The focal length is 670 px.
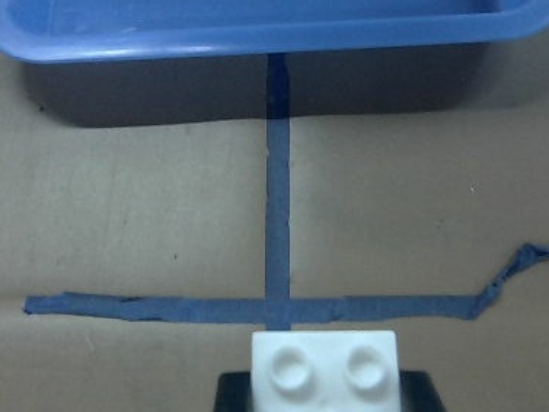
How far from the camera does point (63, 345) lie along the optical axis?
0.887 ft

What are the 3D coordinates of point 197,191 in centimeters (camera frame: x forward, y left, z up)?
(29.2, 3.3, 0.6)

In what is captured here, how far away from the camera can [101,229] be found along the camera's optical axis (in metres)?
0.288

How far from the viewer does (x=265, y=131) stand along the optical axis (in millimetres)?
301

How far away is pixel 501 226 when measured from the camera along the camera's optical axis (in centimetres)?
27.9

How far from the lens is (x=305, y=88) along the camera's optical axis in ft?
1.013

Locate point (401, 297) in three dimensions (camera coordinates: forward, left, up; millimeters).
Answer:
(270, -50, -36)

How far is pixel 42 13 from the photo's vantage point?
1.072 ft

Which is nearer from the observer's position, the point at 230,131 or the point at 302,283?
the point at 302,283

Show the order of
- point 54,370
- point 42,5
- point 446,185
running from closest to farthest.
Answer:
point 54,370, point 446,185, point 42,5

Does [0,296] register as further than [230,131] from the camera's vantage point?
No

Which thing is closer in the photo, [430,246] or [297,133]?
[430,246]

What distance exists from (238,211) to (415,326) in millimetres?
86

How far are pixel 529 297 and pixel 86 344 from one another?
0.576 feet

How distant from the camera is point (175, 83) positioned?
31.4 centimetres

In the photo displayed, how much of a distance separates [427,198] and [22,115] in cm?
18.8

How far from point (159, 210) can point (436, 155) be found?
122mm

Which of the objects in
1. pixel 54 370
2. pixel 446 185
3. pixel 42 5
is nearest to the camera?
pixel 54 370

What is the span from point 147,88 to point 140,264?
0.281 feet

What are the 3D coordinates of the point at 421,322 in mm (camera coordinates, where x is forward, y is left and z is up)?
(266, -58, -45)

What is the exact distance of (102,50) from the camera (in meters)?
0.282

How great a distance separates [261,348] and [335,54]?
197 millimetres

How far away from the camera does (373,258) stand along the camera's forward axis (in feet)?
0.908
